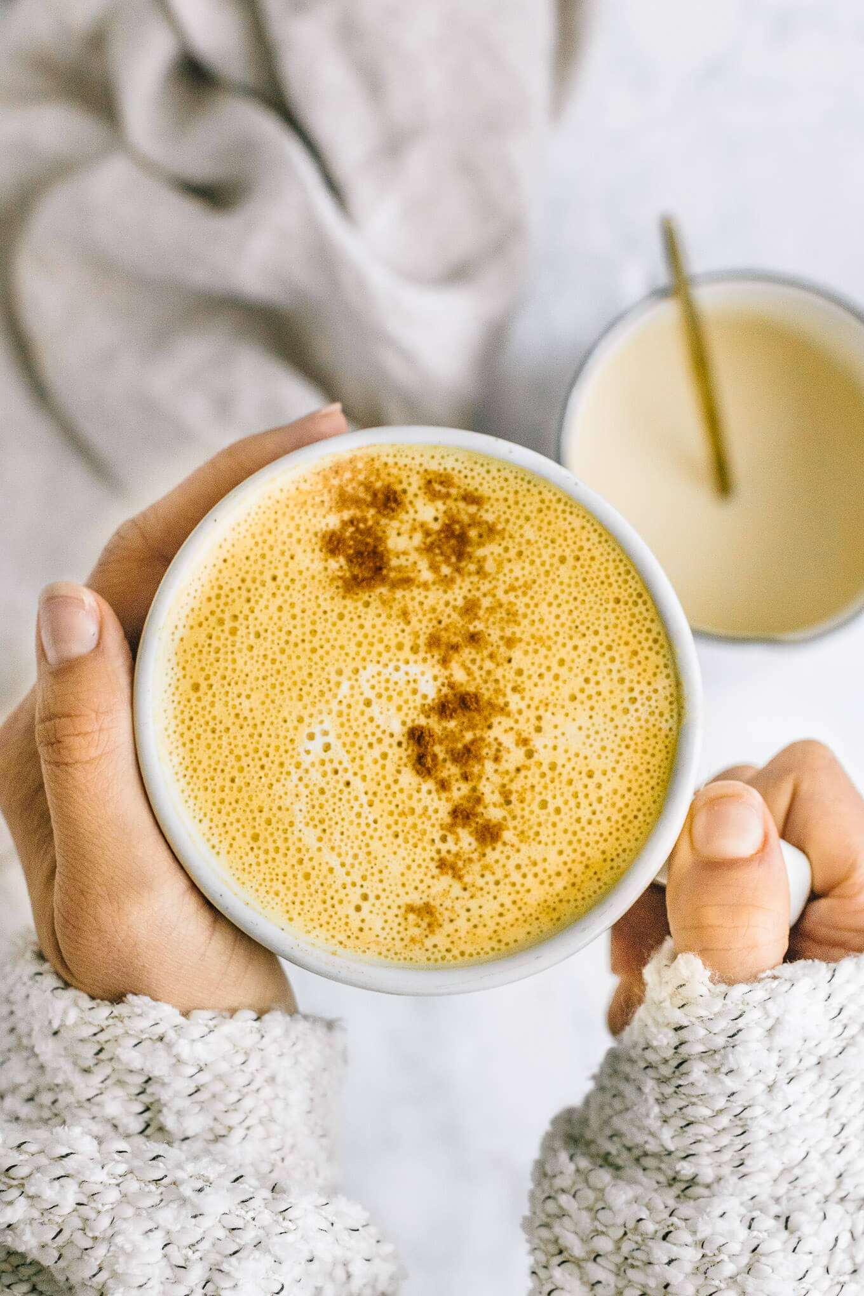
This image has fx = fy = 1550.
closest to cam between the white ceramic mug seen at 352,963 and the gold stirring spoon?
That's the white ceramic mug.
closest to cam between the surface at 748,737 and the surface at 854,864?
That's the surface at 854,864.
What's the z-distance of the surface at 633,40 from the camera?
The surface at 633,40 sits about 45.6 centimeters away.
